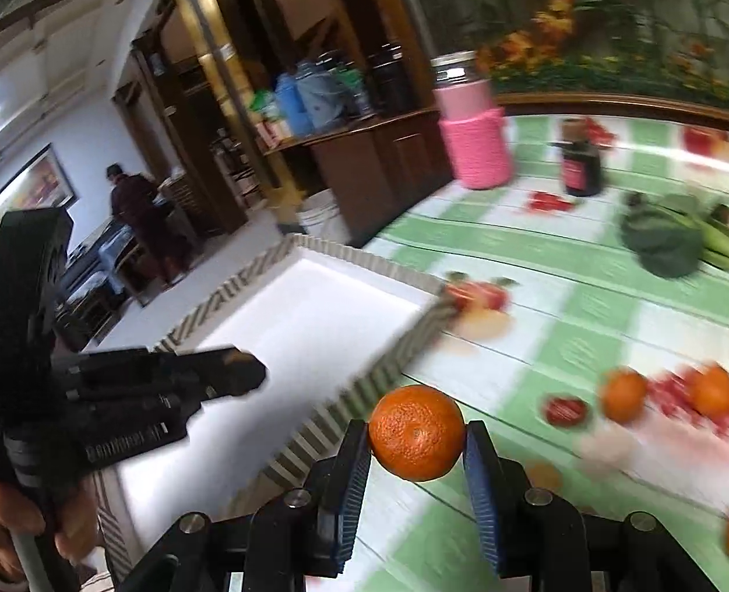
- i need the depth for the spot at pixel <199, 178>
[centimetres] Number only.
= 332.0
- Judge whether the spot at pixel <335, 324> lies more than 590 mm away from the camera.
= nope
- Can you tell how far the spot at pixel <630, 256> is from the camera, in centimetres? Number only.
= 25.4
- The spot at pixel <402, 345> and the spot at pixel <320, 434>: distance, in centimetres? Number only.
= 8.0
